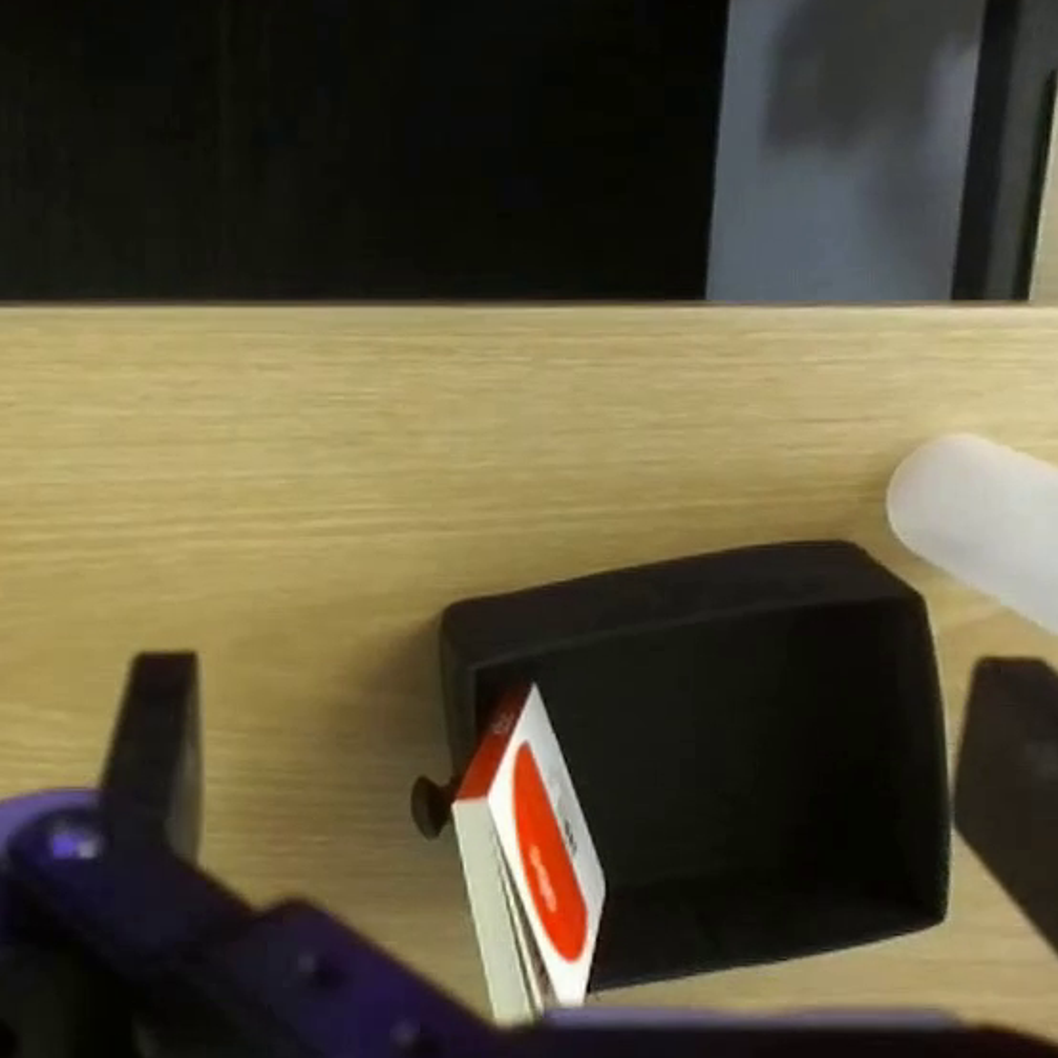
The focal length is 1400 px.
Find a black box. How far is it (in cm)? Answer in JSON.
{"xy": [732, 669], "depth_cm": 56.1}
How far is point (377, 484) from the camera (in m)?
0.543
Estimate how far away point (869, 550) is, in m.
0.554
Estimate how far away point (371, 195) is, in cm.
128.2
